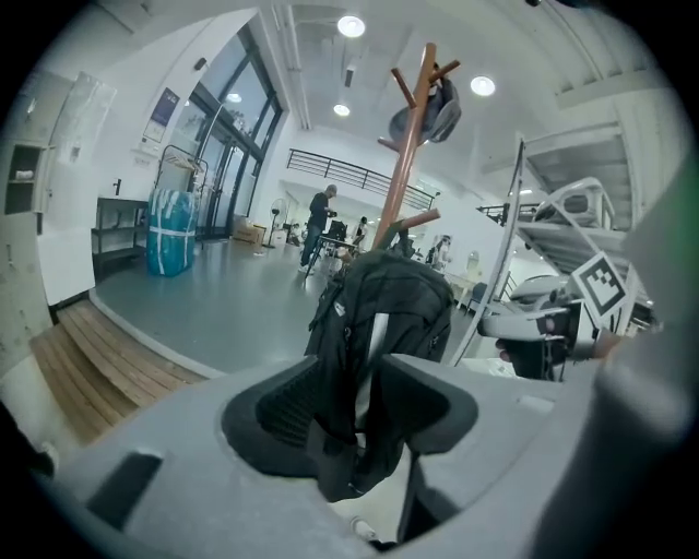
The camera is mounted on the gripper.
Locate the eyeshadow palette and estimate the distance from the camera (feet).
There isn't an eyeshadow palette in this view.
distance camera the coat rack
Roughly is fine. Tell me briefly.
It's roughly 1 foot from the lens.
